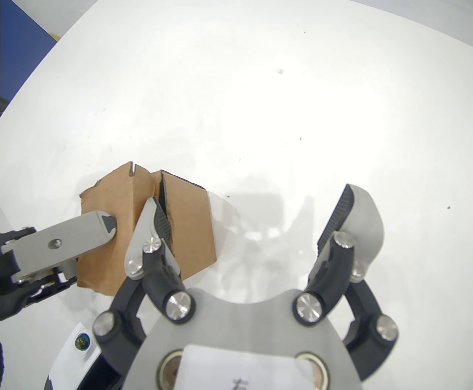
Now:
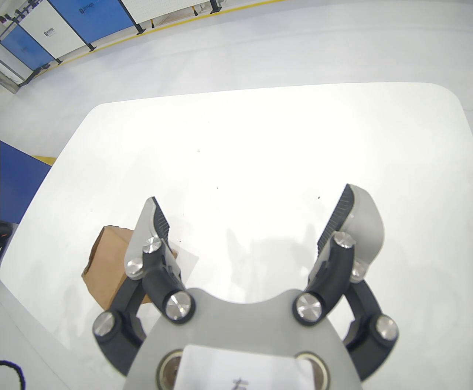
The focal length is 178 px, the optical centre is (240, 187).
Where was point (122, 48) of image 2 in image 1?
out of view
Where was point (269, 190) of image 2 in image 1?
[389, 170]
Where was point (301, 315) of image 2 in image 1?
on the gripper
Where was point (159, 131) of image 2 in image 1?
[226, 22]
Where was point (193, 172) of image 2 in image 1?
[271, 101]
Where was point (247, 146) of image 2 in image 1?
[368, 91]
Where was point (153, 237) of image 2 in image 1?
on the gripper
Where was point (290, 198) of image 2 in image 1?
[417, 194]
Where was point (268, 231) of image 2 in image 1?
hidden
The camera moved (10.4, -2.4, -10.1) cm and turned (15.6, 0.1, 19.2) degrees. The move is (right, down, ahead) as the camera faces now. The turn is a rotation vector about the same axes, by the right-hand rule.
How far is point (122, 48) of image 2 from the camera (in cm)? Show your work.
Match in image 1: out of view, so can't triangulate
Depth by eye ~ 274.8 cm
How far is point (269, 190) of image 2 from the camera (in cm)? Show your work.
Match in image 1: (389, 170)
Lens distortion: small
Corrected for the turn = (389, 170) rotated by (-15.6, -0.1, -19.2) degrees = (379, 171)
Disparity in x = 379 - 269 = 110 px
Pixels from centre = 379 - 240 = 139 px
Depth = (focal length * move right - pixels from centre * move ahead) / disparity = (178 * 10.4 - 139 * (-10.1)) / 110 = (1851.2 - (-1403.9)) / 110 = 3255.1 / 110 = 29.6 cm
